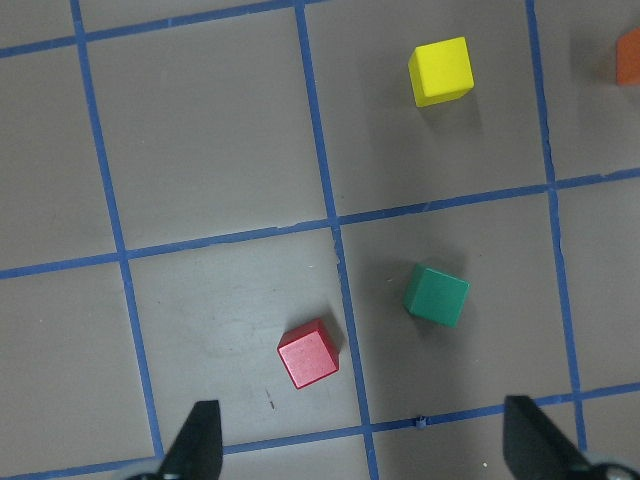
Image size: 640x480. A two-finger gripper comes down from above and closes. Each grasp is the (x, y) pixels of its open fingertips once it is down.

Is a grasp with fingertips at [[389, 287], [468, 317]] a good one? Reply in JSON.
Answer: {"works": true}

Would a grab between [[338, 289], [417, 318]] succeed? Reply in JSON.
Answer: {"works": false, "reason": "finger_hits_object"}

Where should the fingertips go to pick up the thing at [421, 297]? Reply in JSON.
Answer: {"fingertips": [[399, 283], [465, 303]]}

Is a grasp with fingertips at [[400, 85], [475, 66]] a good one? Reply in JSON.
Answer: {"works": true}

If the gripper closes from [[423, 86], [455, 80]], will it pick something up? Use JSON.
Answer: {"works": false, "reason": "too_narrow"}

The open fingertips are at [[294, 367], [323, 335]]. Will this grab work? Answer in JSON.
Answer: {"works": false, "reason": "too_narrow"}

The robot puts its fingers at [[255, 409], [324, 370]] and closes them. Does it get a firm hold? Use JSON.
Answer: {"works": false, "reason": "finger_hits_object"}

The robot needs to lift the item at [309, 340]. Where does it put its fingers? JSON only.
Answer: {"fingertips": [[279, 365], [338, 337]]}

